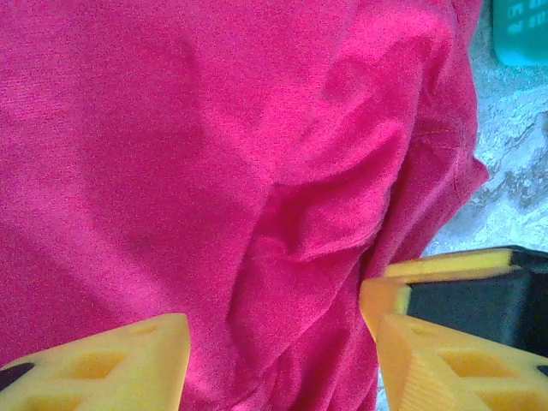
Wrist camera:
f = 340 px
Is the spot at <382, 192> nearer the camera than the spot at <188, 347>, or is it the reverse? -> the spot at <188, 347>
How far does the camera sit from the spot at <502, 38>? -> 22.8 centimeters
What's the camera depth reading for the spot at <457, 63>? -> 17.2 centimeters
